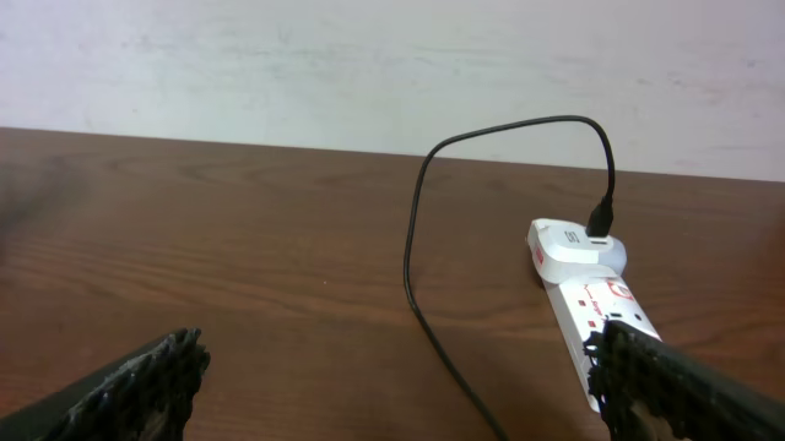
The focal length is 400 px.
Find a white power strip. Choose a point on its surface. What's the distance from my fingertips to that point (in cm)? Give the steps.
Where the fingertips would meet: pixel (387, 364), depth: about 9.5 cm
White power strip: pixel (579, 261), depth: about 31.9 cm
Forward = object depth - fingertip depth = 31.9 - 9.5 = 22.4 cm
Right of the fingertips: about 15.4 cm
Down from the fingertips: about 0.0 cm
Straight-line distance = sqrt(forward^2 + right^2 + down^2) = sqrt(22.4^2 + 15.4^2 + 0.0^2) = 27.2 cm
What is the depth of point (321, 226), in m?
0.437
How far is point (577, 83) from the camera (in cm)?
54.8
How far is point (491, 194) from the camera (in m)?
0.510
